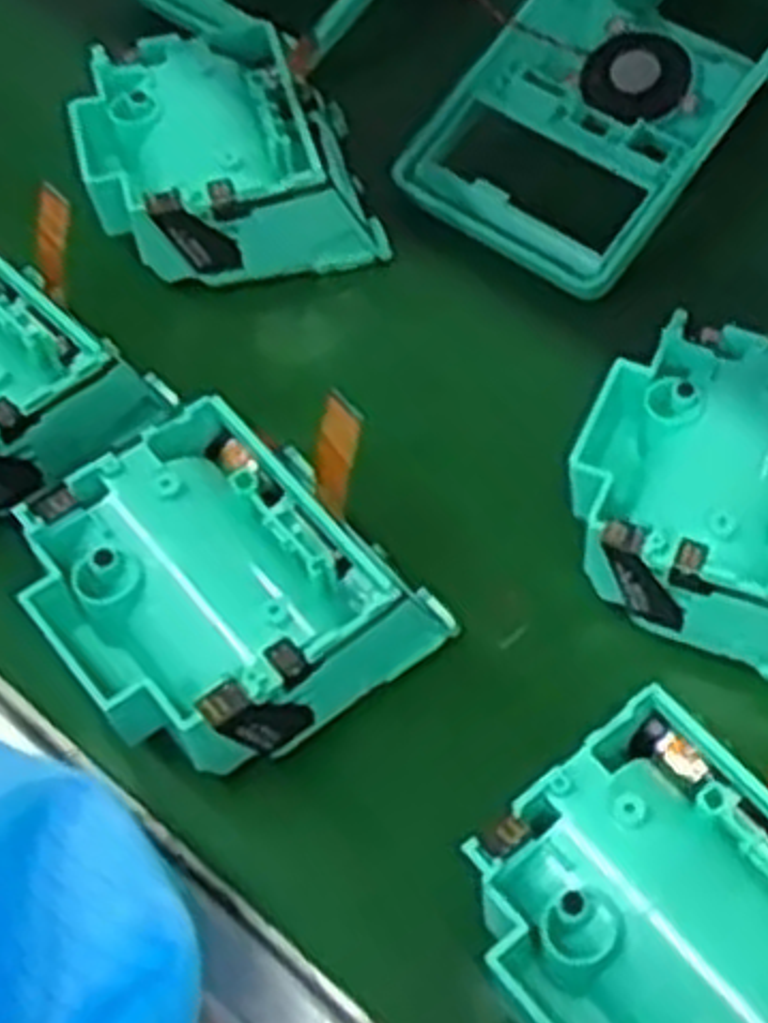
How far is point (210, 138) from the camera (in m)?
0.407
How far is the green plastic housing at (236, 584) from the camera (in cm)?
33.6
